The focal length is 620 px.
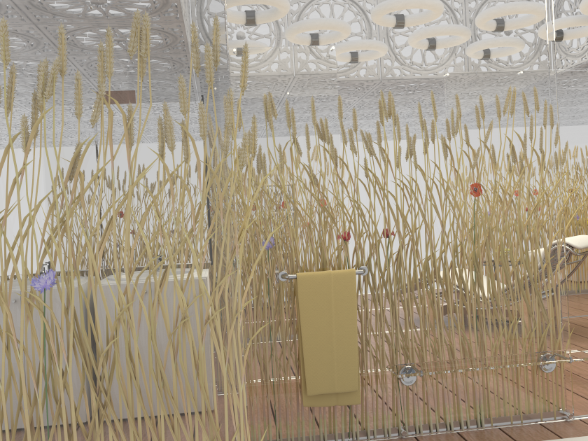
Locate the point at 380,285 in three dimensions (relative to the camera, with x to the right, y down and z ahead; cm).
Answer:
(42, 32, 305)

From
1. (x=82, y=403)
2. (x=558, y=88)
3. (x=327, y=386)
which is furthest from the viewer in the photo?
(x=558, y=88)

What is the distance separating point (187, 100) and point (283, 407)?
71.0 inches

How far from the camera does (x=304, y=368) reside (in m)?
2.93

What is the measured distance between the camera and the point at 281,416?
9.84 ft

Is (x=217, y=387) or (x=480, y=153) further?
(x=480, y=153)

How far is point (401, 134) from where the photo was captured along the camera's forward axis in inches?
120

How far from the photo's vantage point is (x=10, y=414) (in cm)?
165

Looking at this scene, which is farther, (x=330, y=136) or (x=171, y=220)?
(x=330, y=136)

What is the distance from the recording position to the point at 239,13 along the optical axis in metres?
2.95

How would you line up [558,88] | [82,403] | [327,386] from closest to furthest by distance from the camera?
[82,403]
[327,386]
[558,88]

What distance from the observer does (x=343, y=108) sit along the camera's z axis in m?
3.02

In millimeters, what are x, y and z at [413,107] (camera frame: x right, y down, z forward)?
(590, -559, 3062)

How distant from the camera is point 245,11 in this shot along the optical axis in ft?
9.70

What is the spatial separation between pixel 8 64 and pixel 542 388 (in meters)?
2.83

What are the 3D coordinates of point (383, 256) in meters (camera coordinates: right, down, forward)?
(0.44, 0.18, 3.05)

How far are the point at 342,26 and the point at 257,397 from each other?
6.02 ft

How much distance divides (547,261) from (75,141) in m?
2.43

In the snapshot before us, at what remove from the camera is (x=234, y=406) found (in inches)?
67.8

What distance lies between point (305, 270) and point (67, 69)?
5.36ft

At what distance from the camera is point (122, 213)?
1.68 metres

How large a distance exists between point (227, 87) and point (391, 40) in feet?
5.17

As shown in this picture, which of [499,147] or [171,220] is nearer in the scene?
[171,220]
